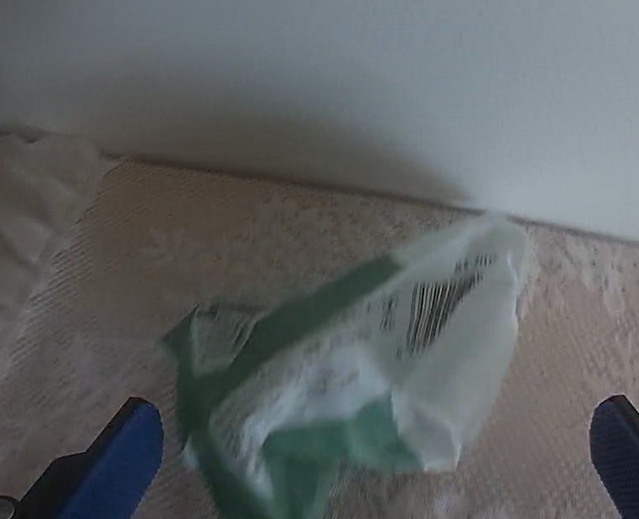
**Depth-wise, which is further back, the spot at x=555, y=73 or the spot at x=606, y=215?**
spot at x=606, y=215

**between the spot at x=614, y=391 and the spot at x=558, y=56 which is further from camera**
spot at x=614, y=391

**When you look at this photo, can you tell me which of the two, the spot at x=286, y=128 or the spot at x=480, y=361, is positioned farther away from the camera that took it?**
spot at x=286, y=128

